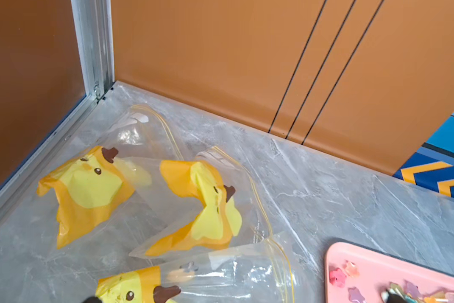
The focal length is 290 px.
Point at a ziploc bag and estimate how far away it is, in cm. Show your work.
Position in the image: (91, 186)
Opposite edges: (85, 151), (125, 201)
Size in pixels = sqrt((125 - 85)^2 + (201 - 151)^2) = 64 px
Actual size: about 6.5 cm
Distance from the camera = focal length * actual size / size in pixels = 290 * 6.5 / 64 = 29.5 cm
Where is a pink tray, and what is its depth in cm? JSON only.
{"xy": [382, 269], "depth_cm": 41.7}
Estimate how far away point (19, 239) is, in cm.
31.7
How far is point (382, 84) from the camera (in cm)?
47.1
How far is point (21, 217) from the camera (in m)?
0.332
